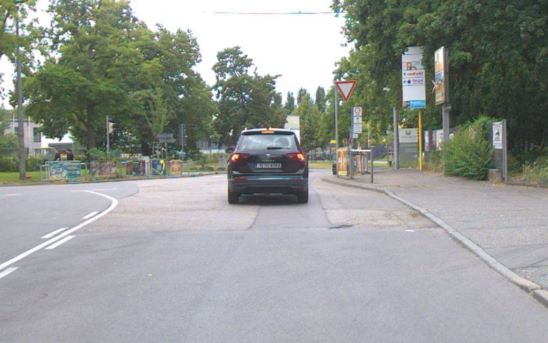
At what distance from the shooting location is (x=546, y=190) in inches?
770

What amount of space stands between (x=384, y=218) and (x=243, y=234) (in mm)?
3166

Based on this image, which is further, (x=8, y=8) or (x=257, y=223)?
(x=8, y=8)

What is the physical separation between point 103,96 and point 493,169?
114 ft

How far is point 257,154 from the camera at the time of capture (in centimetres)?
1807

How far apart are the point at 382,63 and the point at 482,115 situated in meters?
14.4

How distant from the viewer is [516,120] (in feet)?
84.3

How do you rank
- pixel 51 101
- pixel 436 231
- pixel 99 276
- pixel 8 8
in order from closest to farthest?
1. pixel 99 276
2. pixel 436 231
3. pixel 8 8
4. pixel 51 101

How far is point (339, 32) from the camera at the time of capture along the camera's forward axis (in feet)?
151

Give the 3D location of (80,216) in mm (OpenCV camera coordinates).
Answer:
(-3795, 844, 17019)

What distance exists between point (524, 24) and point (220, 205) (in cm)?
924

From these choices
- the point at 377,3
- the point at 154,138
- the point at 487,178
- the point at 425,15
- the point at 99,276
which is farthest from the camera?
the point at 154,138

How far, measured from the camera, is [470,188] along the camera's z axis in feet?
68.3

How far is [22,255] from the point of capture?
11751 millimetres

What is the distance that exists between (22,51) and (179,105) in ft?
79.6

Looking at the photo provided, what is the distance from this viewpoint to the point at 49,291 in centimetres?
904

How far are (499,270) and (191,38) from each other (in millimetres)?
68078

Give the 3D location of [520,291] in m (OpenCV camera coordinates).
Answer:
(2.38, 1.11, 8.12)

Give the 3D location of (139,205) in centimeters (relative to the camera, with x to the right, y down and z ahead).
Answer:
(-298, 72, 1910)

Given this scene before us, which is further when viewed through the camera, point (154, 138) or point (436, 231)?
point (154, 138)

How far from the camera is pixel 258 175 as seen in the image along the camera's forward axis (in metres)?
18.0

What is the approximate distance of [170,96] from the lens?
71.8 metres

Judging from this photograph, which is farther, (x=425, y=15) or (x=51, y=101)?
(x=51, y=101)
